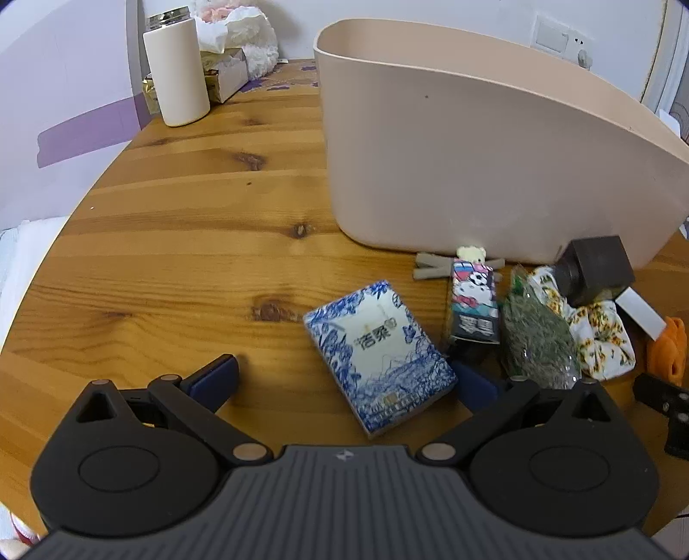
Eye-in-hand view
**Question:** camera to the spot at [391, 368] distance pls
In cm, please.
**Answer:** 13.7 cm

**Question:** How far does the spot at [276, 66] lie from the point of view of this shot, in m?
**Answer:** 0.494 m

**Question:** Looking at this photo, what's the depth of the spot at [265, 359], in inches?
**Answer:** 6.4 in

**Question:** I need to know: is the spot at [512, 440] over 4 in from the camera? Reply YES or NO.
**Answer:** NO

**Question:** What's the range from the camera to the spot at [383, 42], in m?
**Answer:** 0.247 m

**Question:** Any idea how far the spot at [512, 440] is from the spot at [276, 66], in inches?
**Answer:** 25.2 in

